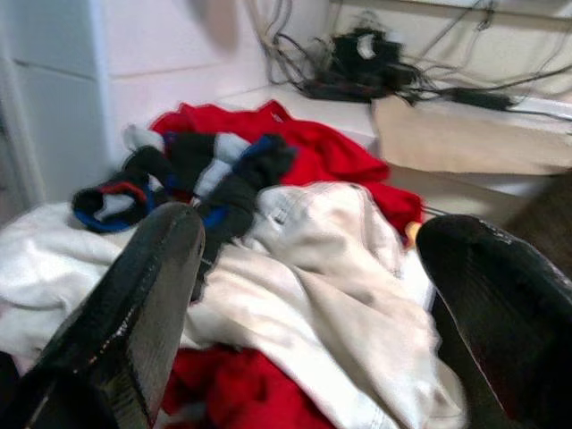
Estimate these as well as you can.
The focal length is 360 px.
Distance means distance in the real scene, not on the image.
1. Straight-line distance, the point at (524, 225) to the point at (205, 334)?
397 mm
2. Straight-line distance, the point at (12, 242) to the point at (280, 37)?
601 mm
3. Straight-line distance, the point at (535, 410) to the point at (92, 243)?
242 mm
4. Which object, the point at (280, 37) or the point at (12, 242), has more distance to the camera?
the point at (280, 37)
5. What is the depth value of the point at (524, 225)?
424 mm
